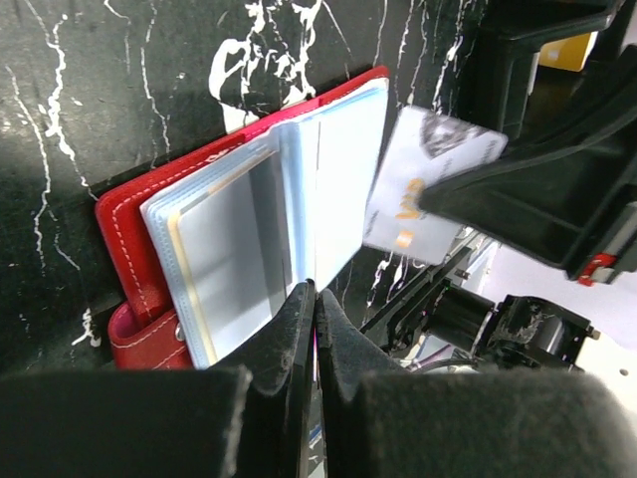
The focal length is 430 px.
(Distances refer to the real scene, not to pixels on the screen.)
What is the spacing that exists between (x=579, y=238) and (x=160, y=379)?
222 mm

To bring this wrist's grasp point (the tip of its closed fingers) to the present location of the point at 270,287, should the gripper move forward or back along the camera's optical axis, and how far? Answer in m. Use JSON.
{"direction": "forward", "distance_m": 0.036}

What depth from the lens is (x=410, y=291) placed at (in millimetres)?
419

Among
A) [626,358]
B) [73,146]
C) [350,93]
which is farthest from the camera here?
[626,358]

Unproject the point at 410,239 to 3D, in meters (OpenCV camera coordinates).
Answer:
(0.054, 0.000, 0.252)

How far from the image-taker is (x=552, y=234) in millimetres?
216

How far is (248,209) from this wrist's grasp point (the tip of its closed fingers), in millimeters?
40

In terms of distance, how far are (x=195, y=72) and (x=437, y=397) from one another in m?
0.130

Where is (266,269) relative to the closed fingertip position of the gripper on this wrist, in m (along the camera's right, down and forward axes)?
(-0.020, -0.007, 0.030)

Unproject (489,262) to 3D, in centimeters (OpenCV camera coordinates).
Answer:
(28.2, 3.9, 70.8)

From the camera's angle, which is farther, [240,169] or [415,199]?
[415,199]

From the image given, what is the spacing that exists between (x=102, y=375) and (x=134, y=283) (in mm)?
113

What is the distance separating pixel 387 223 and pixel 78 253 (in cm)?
16.6

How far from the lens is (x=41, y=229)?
115 mm

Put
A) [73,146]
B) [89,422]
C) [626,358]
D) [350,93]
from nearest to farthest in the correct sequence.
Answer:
[89,422]
[73,146]
[350,93]
[626,358]

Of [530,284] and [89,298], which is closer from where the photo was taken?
[89,298]

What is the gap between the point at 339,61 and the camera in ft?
0.629

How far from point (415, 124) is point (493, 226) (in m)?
0.068

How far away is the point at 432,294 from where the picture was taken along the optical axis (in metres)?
0.454

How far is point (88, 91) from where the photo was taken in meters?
0.111

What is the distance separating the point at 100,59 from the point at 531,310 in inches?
16.31

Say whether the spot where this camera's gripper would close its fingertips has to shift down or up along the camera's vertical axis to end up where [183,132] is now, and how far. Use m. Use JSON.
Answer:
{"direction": "up", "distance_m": 0.054}

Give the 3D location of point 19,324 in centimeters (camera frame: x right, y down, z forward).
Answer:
(-8.3, 2.4, 11.9)

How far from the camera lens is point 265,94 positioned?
6.40 inches

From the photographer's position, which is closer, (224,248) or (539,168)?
(224,248)

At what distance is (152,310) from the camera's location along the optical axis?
148 mm

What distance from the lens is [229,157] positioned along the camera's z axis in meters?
0.150
